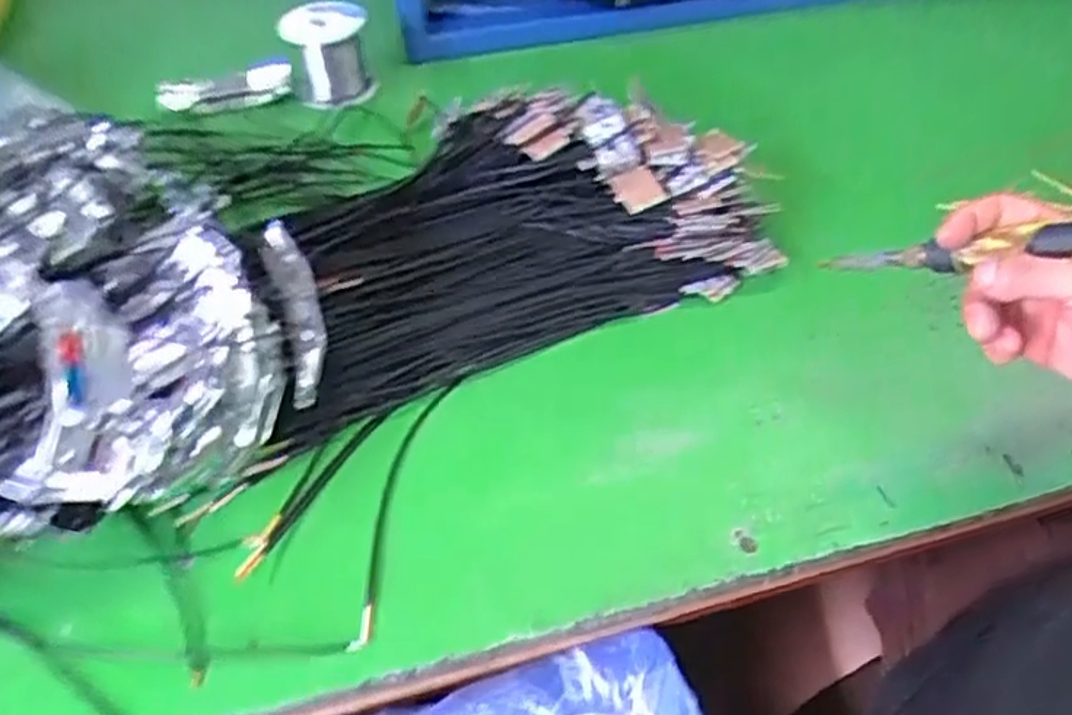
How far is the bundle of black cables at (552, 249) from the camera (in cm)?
56.9
